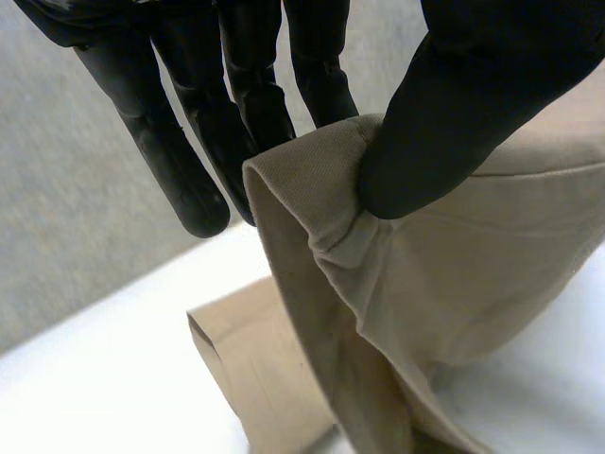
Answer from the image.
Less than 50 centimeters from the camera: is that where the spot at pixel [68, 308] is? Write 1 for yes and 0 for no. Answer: 0
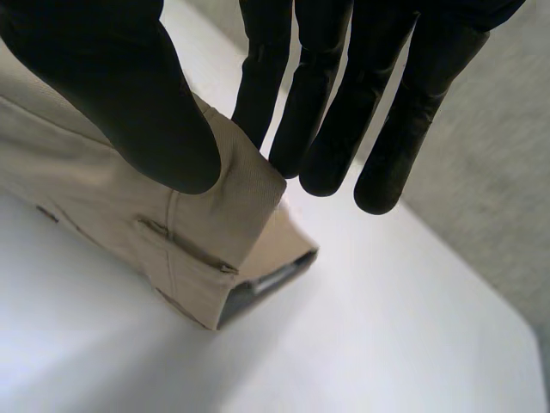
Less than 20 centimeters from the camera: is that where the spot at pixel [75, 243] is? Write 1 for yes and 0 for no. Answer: 0
